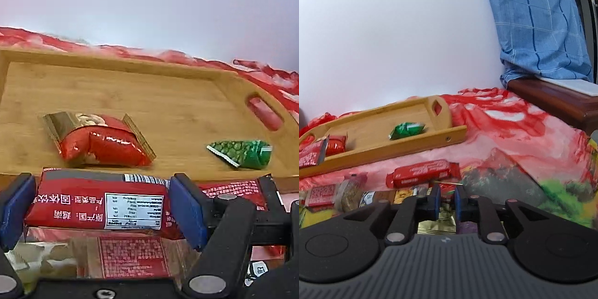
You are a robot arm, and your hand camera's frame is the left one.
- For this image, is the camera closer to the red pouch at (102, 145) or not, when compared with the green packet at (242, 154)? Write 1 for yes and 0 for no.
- 1
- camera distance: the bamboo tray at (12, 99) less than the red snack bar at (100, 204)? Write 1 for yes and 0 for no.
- 0
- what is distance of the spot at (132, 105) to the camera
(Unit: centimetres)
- Roughly 41.1 centimetres from the viewpoint.
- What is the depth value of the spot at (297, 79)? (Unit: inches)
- Roughly 29.2 inches from the viewpoint.
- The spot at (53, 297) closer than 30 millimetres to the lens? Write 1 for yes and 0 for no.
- 0
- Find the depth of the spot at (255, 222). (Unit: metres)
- 0.097 metres or so.
